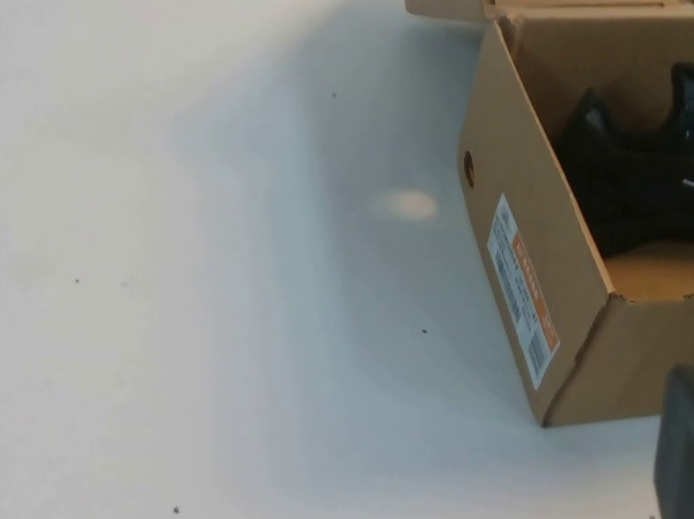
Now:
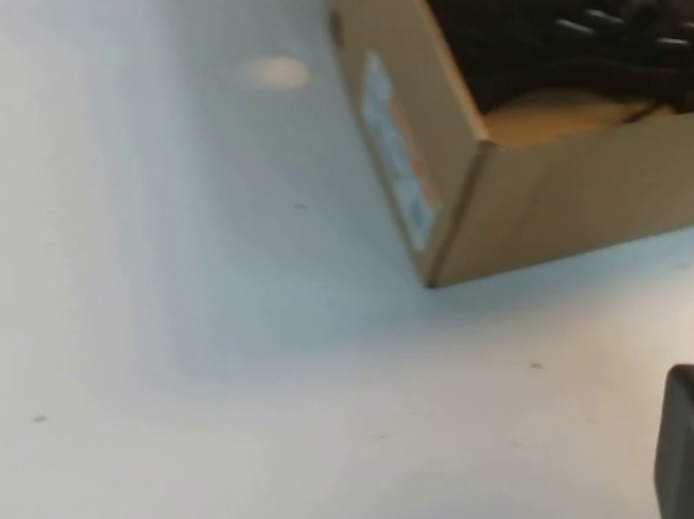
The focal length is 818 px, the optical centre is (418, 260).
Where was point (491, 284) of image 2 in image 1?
[601, 430]
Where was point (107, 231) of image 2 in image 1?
[243, 340]
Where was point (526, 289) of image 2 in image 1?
[636, 439]
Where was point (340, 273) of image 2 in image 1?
[453, 402]
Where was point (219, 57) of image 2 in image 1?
[358, 188]
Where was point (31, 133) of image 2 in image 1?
[187, 243]
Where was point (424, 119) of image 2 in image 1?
[551, 265]
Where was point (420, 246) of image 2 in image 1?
[536, 384]
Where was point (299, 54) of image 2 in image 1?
[430, 191]
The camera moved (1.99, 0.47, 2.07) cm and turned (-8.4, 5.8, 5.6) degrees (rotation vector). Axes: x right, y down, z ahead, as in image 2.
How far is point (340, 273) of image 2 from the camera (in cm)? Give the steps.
Same point in image 1: (453, 402)
Lens distortion: small
With the camera's turn undone = (453, 402) rotated by (8.4, -5.8, -5.6) degrees = (378, 281)
Disparity in x = 378 - 340 = 38 px
Pixels from centre = 378 - 418 = -40 px
Depth = (focal length * move right - pixels from centre * move ahead) / disparity = (818 * 1.99 - (-40) * 2.07) / 38 = (1627.82 - (-82.8)) / 38 = 1710.62 / 38 = 45.0 cm
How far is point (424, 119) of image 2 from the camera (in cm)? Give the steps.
Same point in image 1: (551, 265)
Lens distortion: small
With the camera's turn undone = (551, 265) rotated by (8.4, -5.8, -5.6) degrees = (462, 136)
Disparity in x = 462 - 424 = 38 px
Pixels from centre = 462 - 418 = 44 px
Depth = (focal length * move right - pixels from centre * move ahead) / disparity = (818 * 1.99 - 44 * 2.07) / 38 = (1627.82 - 91.08) / 38 = 1536.74 / 38 = 40.4 cm
